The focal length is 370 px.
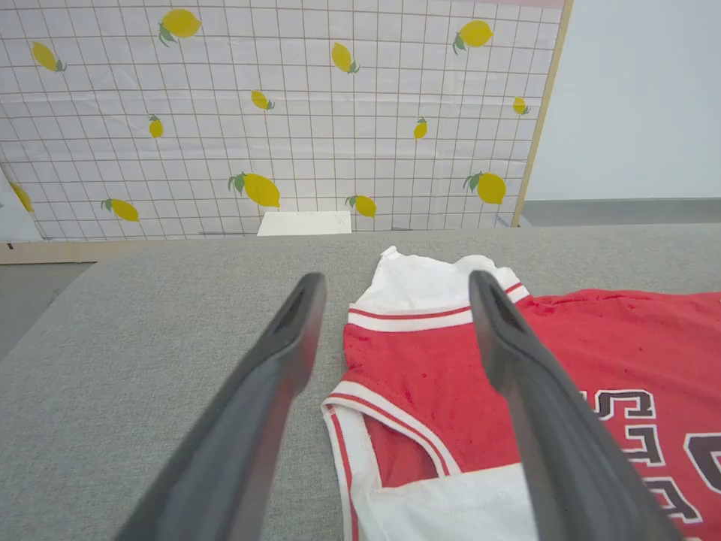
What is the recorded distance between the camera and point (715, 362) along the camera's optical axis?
26.7cm

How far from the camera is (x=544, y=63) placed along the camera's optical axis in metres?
0.77

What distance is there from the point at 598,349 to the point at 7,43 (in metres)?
1.10

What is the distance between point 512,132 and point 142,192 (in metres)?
0.91

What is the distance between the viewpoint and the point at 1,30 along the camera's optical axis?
681 millimetres

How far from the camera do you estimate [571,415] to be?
0.06 metres

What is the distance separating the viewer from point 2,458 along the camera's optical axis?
0.24 metres

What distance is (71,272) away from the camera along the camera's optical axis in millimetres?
1002

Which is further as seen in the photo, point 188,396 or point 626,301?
point 626,301

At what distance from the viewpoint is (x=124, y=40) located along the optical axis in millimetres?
705

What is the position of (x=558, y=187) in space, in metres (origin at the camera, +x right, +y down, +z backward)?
(0.643, -0.271, -1.140)

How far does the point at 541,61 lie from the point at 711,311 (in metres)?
0.68

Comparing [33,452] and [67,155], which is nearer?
[33,452]

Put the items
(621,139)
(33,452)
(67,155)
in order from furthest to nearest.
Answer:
(621,139), (67,155), (33,452)

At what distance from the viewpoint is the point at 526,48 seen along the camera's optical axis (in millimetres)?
748

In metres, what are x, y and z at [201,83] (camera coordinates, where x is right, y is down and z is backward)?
(-0.332, -0.391, -0.761)

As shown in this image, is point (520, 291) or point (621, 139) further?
point (621, 139)

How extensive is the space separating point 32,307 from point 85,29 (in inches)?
25.59

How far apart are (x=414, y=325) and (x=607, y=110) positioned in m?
1.10

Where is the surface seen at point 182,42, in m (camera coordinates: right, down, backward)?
(-0.351, -0.452, -0.714)

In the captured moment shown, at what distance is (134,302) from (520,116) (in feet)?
2.81

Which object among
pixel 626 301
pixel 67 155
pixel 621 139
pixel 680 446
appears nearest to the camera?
pixel 680 446

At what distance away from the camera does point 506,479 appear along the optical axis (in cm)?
20.1
